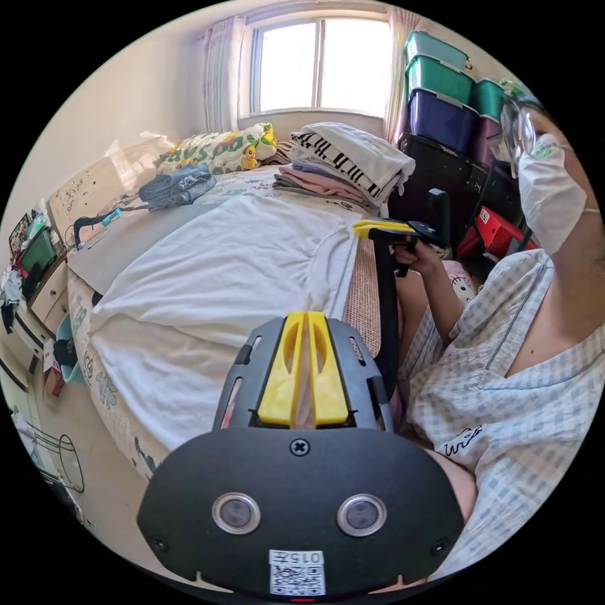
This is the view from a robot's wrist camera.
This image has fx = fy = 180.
Say how far pixel 302,290 is from pixel 246,283. (Unit: centimetres)
10.0
Say how far pixel 402,312 is from pixel 293,241. (Unit: centimetres)
51.3
Say how far pixel 235,312 is from pixel 337,217. (Unit: centimetres)
43.2
Pick the nearer of pixel 293,241 and pixel 337,217.
pixel 293,241
Find the depth of pixel 158,265. (Unit: centimetres)
33.7
Need to know if pixel 235,312 is further from the camera than pixel 246,283. Answer yes or no.
no
